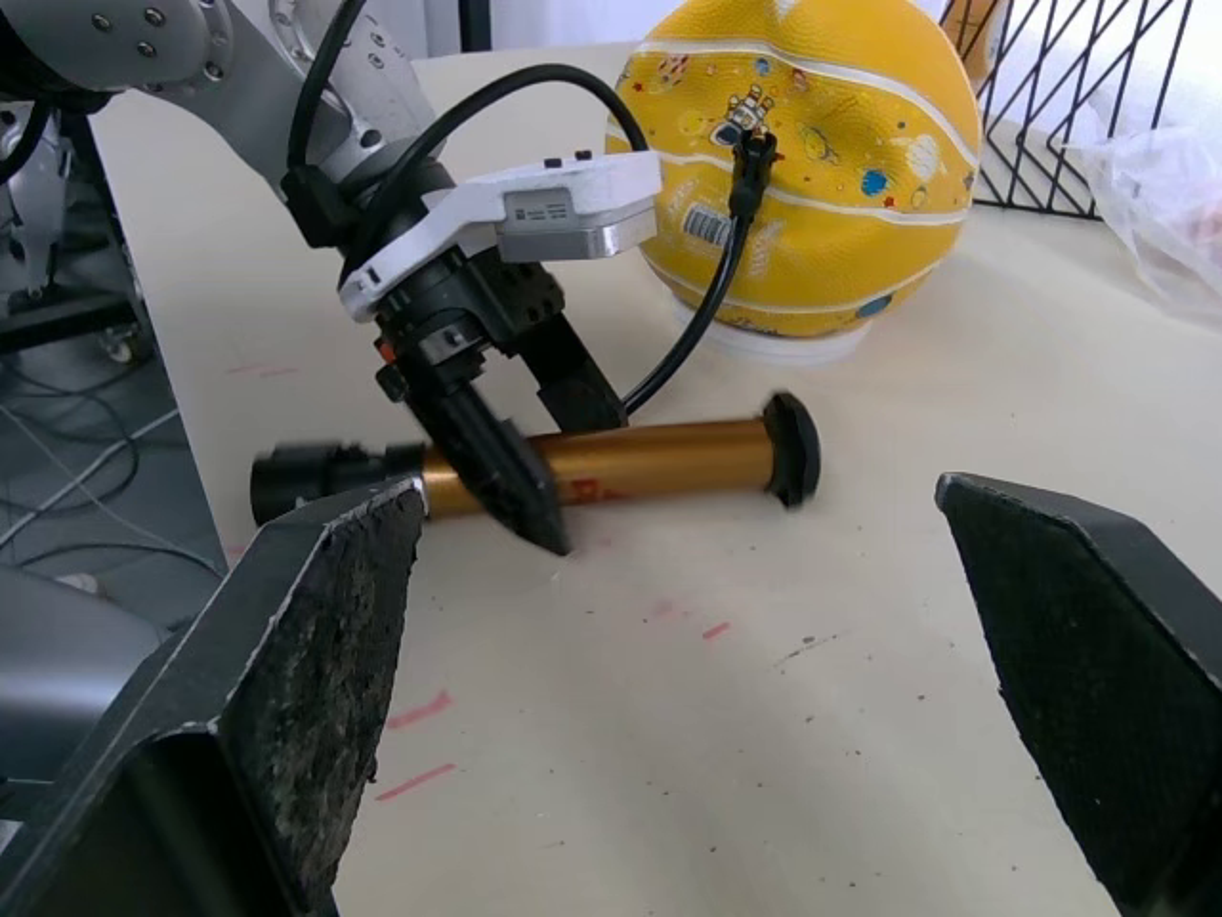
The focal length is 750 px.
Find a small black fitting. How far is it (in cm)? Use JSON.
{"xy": [787, 419], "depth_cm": 28.6}
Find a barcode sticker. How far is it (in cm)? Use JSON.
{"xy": [707, 224], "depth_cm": 33.0}
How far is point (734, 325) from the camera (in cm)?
37.6
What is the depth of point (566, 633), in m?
0.249
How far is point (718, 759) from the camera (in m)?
0.219
